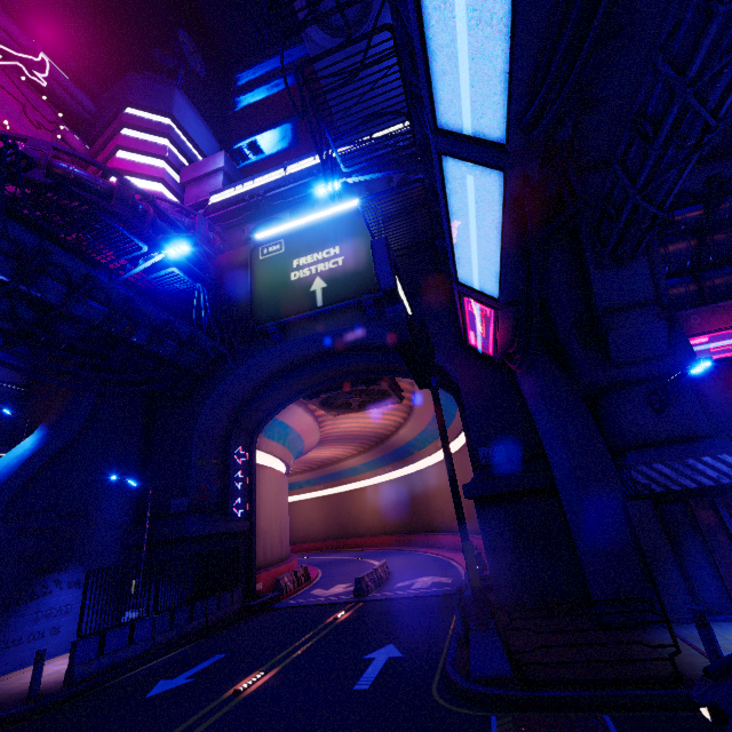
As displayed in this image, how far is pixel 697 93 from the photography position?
7480mm

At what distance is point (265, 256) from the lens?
66.0 feet

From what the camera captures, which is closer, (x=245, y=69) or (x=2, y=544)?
(x=2, y=544)

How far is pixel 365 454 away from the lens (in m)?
46.1

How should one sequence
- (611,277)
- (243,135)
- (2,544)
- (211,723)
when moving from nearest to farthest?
(211,723), (611,277), (2,544), (243,135)

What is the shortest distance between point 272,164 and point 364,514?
43.8m

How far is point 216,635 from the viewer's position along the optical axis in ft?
46.6

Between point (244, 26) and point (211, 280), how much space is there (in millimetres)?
52474

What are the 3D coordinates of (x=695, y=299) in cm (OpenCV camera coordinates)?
(1247, -253, 1384)

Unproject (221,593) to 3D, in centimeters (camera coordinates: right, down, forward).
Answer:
(-647, 1016, 1638)

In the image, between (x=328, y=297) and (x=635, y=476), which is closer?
(x=635, y=476)

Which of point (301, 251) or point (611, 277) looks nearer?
point (611, 277)

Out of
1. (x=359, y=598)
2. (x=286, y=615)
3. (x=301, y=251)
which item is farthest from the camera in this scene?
(x=301, y=251)

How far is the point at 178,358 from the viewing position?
1738 cm

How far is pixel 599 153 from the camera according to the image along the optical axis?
11.4 m

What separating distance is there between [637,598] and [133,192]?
21.9 m

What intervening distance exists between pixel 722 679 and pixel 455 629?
7.17 m

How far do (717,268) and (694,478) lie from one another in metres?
8.85

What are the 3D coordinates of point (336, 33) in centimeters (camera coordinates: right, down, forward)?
(-192, -2189, 2411)

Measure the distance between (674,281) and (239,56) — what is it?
65.5 metres

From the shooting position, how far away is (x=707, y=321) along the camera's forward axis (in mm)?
13141

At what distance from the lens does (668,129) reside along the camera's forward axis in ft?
25.3

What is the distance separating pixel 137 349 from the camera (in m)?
15.7
